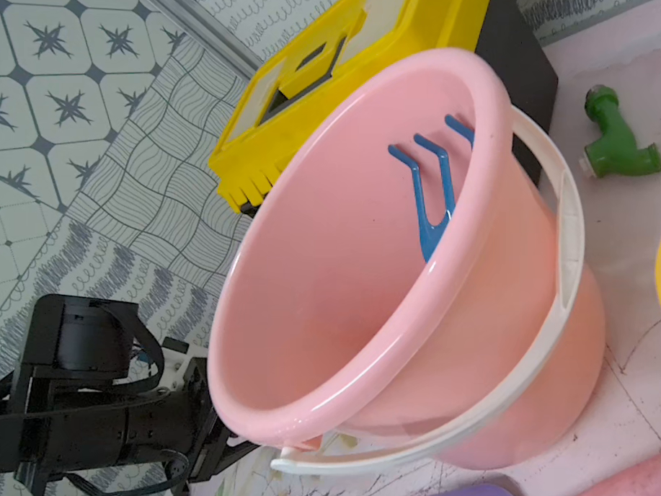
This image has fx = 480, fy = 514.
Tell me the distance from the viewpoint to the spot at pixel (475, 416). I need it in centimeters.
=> It's about 19.7cm away.
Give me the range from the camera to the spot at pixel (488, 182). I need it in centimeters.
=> Roughly 18.2cm from the viewpoint.
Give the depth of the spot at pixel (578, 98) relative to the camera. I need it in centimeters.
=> Around 43.1cm.
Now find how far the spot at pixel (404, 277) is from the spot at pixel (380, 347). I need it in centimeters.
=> Roughly 21.5cm.
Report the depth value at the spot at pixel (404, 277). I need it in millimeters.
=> 390mm from the camera.
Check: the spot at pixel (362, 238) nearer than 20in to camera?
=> Yes.
